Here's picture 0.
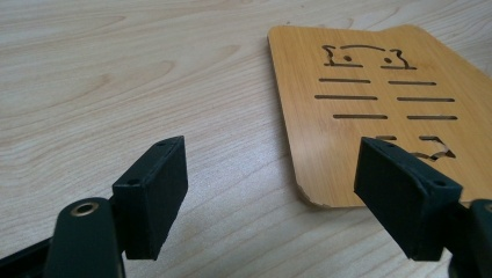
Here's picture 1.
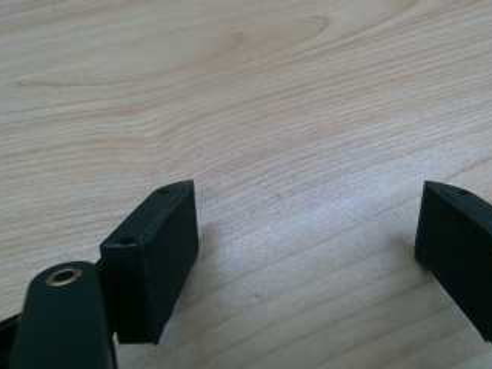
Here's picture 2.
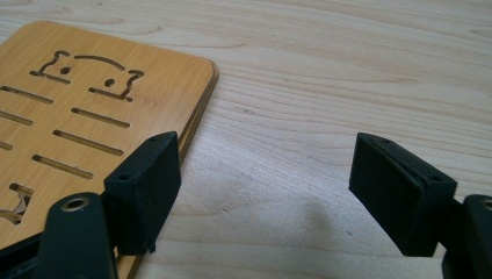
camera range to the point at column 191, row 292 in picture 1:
10.2 centimetres
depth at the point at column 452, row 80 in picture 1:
13.4 centimetres
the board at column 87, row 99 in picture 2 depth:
14.8 centimetres
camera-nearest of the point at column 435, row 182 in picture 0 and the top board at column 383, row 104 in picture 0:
The point at column 435, row 182 in picture 0
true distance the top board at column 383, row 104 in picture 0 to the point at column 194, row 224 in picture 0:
14.0 centimetres
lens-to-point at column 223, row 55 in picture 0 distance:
18.3 centimetres
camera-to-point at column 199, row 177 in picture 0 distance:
13.1 centimetres
